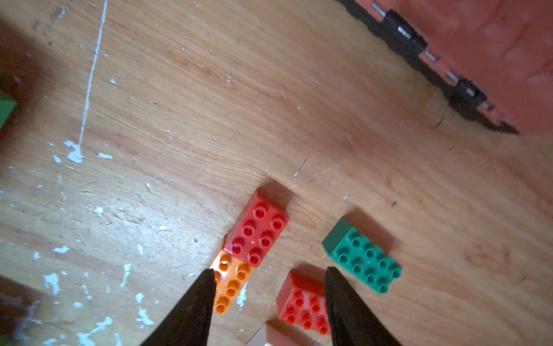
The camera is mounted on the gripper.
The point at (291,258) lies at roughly 7 inches from the camera.
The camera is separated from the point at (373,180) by 7 inches.
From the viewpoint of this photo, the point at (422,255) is 8 inches away.
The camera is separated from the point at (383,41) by 6 inches.
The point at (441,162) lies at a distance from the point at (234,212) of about 8 inches.
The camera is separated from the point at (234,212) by 7 inches.
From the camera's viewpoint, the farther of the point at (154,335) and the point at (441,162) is the point at (441,162).
